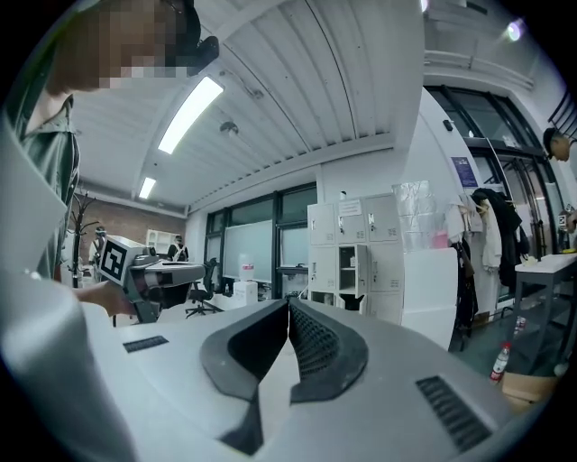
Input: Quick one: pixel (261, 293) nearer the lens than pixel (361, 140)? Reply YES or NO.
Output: NO
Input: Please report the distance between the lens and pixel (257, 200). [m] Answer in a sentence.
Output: Looking through the camera, pixel (257, 200) is about 3.00 metres away.
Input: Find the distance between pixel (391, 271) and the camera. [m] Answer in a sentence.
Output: In camera coordinates, pixel (391, 271) has a depth of 0.99 metres.
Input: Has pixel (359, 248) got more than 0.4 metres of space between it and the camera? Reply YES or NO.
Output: YES
